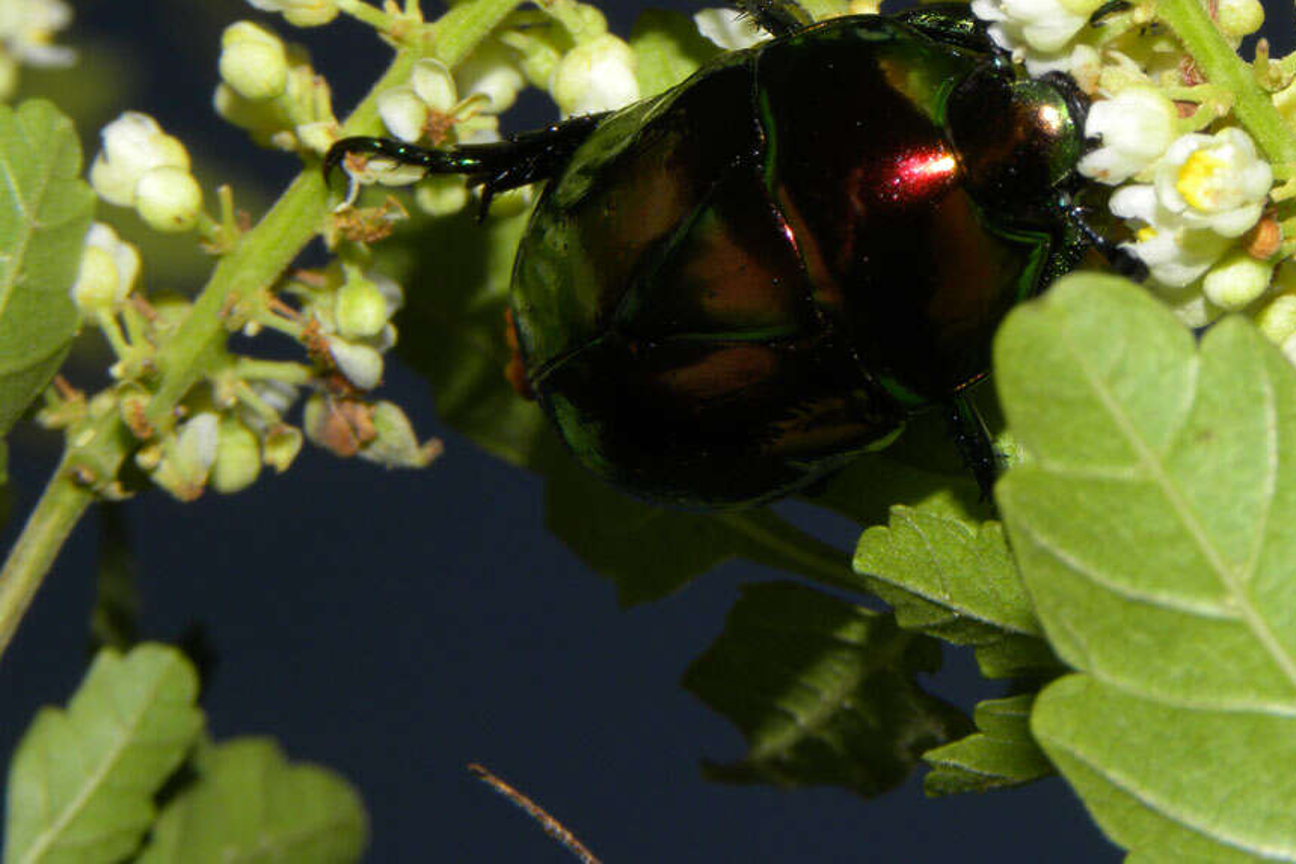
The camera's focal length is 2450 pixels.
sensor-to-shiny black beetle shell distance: 96 mm
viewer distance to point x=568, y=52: 97 mm
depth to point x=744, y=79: 96 mm
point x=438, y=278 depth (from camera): 109 mm
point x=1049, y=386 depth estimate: 74 mm
